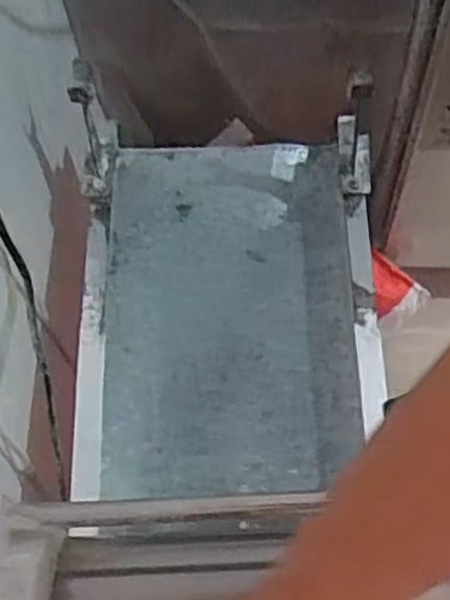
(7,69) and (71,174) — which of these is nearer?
(7,69)

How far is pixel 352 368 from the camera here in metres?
0.961

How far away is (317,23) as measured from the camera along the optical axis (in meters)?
1.132

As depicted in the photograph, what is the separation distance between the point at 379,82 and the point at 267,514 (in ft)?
3.032

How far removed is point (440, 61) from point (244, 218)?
0.330m

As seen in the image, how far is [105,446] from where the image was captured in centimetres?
90.1

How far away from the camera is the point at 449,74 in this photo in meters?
1.058

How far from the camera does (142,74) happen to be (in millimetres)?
1341

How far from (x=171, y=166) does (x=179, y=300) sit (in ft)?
0.703

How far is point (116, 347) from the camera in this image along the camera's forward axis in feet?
3.205

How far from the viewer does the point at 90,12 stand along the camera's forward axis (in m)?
1.156

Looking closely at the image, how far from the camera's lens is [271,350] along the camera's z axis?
0.981 m

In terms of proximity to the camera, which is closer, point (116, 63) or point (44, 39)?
point (44, 39)

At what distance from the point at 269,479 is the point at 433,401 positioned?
64.1 cm

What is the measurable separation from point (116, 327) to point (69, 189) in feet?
0.803

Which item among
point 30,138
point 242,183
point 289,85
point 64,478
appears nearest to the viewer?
point 64,478

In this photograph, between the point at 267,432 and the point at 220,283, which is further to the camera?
the point at 220,283

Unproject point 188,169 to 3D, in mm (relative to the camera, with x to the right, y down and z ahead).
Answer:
(-51, -180, 1118)

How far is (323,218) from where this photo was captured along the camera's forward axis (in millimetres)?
1083

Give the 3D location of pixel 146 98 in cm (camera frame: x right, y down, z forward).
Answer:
(-13.5, -34.9, 141.4)

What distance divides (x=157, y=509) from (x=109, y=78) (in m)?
1.038

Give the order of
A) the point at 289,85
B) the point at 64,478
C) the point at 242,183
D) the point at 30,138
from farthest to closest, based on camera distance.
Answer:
the point at 289,85 → the point at 242,183 → the point at 30,138 → the point at 64,478

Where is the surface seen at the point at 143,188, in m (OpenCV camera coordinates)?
(-0.112, -0.153, 1.107)
